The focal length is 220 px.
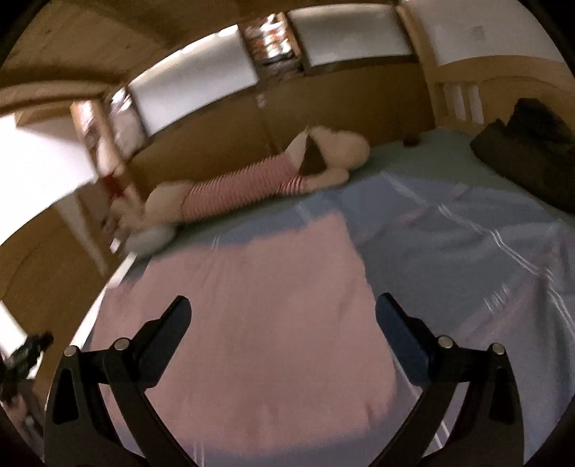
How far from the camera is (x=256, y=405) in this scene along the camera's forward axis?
0.178m

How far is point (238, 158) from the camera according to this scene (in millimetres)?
1105

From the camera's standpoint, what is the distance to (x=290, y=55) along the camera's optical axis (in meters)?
1.049

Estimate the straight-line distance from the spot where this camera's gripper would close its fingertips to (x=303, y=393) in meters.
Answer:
0.136

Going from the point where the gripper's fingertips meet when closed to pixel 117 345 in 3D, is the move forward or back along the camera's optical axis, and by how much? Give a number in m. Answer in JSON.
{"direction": "back", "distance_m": 0.072}

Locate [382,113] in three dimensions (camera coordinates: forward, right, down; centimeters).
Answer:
(103.7, 54.5, -67.8)

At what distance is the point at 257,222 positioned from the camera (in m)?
0.763

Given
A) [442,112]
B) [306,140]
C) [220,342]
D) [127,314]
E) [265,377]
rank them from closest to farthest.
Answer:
[265,377] < [220,342] < [127,314] < [306,140] < [442,112]

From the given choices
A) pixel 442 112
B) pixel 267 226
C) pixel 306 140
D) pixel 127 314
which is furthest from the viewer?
pixel 442 112

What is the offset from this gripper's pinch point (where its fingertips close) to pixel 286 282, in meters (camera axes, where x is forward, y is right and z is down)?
(0.158, -0.001, 0.029)

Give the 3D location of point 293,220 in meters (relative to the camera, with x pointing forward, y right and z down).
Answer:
(0.691, 0.019, -0.038)

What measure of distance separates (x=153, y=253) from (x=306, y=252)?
0.812m

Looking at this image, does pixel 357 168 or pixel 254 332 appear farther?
pixel 357 168

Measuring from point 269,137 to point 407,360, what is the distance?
115.2 cm

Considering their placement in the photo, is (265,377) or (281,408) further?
(265,377)

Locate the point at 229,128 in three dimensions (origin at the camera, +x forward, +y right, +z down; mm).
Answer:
(1034, -299, -543)

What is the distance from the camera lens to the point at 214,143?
105.8 centimetres

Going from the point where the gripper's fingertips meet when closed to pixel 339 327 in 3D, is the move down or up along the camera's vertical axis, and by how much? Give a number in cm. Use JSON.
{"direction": "down", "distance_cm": 6.9}

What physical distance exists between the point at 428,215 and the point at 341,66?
0.982 meters

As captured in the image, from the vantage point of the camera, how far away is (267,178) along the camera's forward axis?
2.826ft

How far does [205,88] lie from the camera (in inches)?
37.98

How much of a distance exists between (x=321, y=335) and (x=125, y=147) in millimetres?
1358

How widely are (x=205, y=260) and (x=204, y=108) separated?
103.0 cm

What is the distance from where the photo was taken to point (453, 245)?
354mm

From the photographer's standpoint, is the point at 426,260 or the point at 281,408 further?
the point at 426,260

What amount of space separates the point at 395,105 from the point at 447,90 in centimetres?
36.3

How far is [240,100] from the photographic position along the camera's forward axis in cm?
97.5
